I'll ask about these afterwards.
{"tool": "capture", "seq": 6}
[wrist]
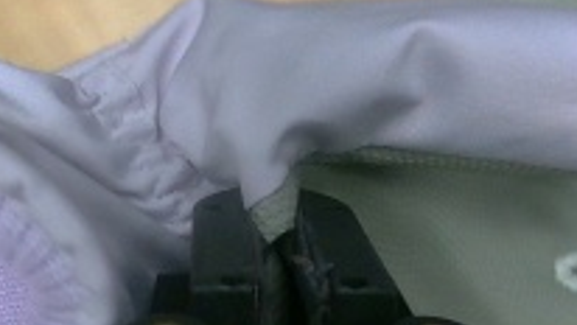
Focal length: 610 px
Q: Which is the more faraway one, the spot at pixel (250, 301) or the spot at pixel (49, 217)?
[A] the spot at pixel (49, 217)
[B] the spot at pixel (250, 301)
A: A
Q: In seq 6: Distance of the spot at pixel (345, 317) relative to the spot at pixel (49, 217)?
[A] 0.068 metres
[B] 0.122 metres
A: A
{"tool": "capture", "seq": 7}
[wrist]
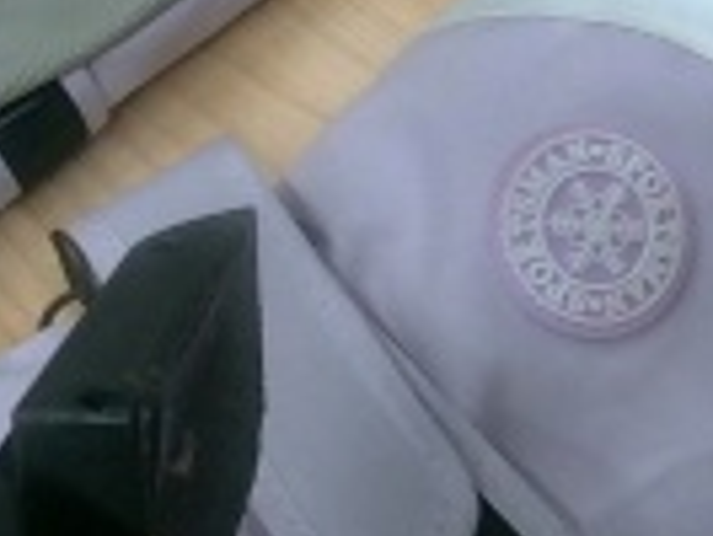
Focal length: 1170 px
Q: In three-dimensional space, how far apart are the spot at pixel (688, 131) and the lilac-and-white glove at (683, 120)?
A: 0.002 metres
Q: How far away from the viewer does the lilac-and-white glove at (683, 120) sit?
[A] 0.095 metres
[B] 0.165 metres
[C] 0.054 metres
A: B
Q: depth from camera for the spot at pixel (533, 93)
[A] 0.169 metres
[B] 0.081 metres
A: A
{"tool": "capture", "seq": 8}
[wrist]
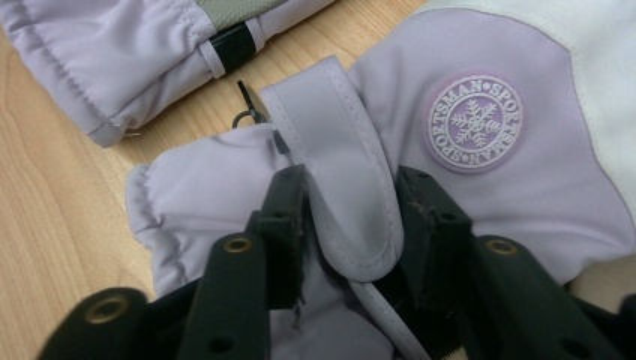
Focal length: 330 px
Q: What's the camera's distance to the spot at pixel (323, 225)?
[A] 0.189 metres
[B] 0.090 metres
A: B
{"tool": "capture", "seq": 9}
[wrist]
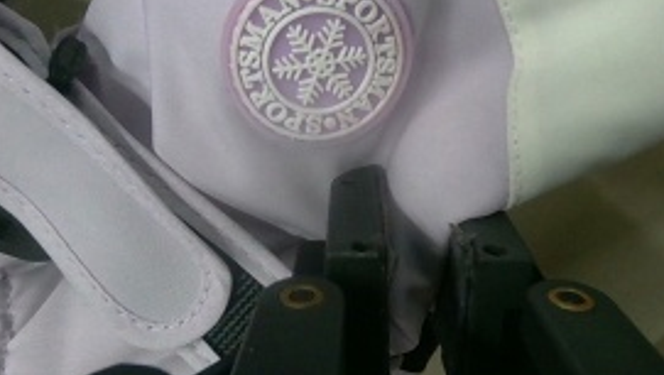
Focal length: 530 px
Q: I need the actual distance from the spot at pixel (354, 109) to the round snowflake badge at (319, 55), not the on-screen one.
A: 0.010 metres
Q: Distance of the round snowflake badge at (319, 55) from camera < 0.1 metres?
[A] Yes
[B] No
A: A
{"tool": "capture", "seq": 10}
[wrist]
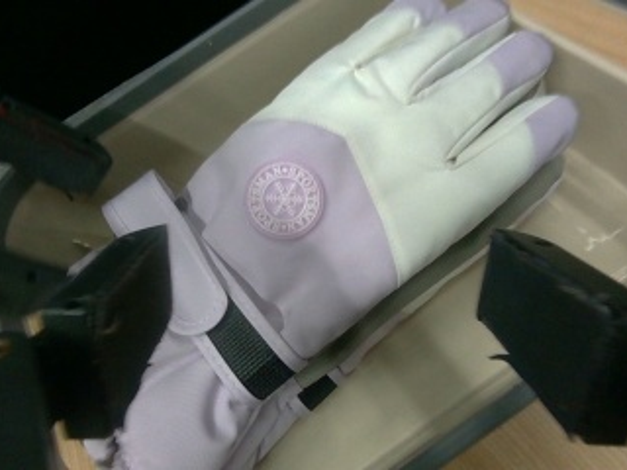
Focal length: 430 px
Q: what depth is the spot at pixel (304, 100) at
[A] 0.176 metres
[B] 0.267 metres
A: A
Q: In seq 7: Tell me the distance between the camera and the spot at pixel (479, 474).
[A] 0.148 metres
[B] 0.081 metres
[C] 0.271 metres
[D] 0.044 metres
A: A
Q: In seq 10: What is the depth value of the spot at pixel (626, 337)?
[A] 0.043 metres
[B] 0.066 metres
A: B
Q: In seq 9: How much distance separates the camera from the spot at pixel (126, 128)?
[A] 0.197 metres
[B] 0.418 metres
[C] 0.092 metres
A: C
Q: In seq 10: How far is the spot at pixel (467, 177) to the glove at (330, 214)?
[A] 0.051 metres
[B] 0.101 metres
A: A
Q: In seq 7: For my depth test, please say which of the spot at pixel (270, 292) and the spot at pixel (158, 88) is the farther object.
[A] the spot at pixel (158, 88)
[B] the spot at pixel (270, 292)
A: A
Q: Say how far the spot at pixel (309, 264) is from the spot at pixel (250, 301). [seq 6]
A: 0.014 metres
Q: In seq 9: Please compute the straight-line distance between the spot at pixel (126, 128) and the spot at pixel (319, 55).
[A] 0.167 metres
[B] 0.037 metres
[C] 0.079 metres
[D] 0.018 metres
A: B
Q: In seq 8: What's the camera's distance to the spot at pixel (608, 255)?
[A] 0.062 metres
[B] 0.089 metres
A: B
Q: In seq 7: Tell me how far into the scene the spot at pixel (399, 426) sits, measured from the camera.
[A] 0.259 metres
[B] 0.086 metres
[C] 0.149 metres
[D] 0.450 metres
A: C
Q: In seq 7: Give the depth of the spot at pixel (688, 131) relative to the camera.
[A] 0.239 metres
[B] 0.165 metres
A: B
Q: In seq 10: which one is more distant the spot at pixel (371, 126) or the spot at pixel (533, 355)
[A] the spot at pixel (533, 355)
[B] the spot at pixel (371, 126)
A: B
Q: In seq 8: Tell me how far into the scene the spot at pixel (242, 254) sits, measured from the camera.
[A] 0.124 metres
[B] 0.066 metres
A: B
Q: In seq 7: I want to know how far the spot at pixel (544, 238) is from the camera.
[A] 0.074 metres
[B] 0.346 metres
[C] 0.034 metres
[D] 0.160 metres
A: D
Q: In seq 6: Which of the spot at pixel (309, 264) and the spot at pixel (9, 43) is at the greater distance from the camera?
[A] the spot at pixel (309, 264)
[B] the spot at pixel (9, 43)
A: B
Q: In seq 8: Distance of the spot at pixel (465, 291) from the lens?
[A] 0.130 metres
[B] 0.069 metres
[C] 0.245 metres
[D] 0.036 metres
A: B
